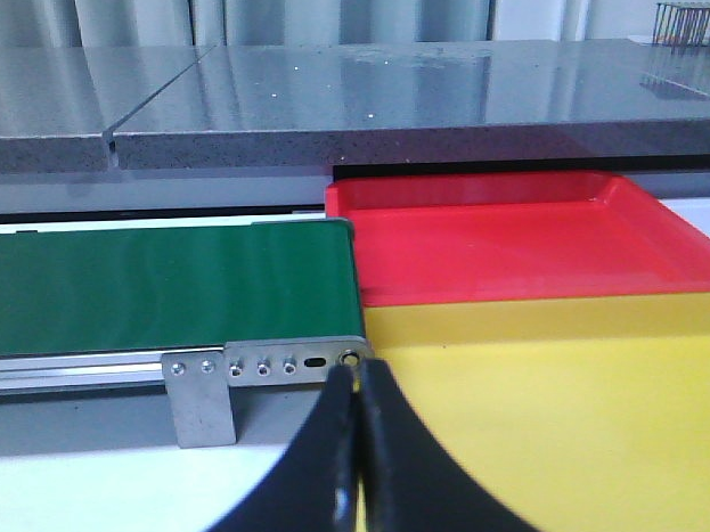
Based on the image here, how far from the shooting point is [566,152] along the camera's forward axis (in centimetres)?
59.2

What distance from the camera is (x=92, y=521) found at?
0.292 meters

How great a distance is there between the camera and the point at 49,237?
0.419 m

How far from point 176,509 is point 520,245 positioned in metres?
0.380

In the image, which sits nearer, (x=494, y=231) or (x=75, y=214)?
(x=494, y=231)

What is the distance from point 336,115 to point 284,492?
1.897 ft

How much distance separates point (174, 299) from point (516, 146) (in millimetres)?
396

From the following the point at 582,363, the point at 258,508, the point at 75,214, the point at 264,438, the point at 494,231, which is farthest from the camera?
the point at 75,214

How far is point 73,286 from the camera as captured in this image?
357mm

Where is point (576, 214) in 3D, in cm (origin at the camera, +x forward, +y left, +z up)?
(59.7, -23.4, 5.4)

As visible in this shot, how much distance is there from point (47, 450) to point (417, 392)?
0.225m

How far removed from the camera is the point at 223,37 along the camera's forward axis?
1132mm

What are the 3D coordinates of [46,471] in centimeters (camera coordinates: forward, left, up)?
(32.0, 17.4, -11.5)

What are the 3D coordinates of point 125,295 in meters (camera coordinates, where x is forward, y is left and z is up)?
(0.347, 0.141, -0.018)

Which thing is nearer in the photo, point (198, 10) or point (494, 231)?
point (494, 231)

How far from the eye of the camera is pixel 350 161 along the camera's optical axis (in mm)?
585

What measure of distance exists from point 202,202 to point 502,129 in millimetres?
331

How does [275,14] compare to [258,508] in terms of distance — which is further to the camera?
[275,14]

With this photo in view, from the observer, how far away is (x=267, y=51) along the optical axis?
1.029 m

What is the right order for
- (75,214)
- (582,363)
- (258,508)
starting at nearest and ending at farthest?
(258,508), (582,363), (75,214)

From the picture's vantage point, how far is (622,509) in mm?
289

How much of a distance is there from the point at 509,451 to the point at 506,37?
1060 mm

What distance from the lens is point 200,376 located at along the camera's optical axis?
30.8cm
